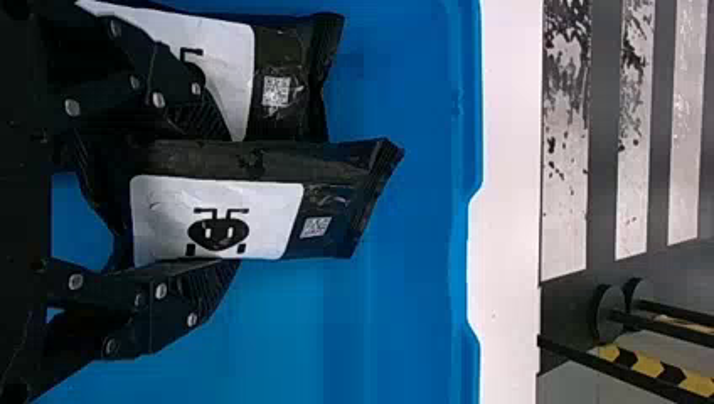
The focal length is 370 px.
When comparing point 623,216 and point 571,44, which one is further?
point 623,216

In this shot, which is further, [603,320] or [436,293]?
[603,320]

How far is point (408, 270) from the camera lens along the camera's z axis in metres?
0.227

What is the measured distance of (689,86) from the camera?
2490mm

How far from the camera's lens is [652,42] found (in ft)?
7.118

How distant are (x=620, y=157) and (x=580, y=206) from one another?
48.7 centimetres

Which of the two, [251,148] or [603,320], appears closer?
[251,148]

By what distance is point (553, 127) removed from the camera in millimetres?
1673

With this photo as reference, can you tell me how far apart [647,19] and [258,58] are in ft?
9.193

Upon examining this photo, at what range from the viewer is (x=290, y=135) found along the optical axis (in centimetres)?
19.1

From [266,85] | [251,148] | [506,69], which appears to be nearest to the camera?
[251,148]

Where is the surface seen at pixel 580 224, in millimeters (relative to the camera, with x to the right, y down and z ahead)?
(1130, 122, 1837)

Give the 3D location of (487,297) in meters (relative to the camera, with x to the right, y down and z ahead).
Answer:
(0.115, 0.086, 0.323)

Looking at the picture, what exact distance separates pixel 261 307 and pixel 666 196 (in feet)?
9.894

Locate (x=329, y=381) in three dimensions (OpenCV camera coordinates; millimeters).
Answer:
(-19, 122, 244)

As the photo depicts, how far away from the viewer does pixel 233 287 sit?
0.209m

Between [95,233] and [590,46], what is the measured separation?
2230 millimetres

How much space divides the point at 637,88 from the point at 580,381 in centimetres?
168.0

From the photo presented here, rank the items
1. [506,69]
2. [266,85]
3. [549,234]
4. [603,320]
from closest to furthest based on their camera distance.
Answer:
[266,85] < [506,69] < [549,234] < [603,320]

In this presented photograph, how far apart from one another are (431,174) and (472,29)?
0.263ft

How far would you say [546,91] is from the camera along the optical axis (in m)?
1.635

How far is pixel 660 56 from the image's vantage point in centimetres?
223.4

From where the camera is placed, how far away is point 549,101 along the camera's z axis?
1.649 metres
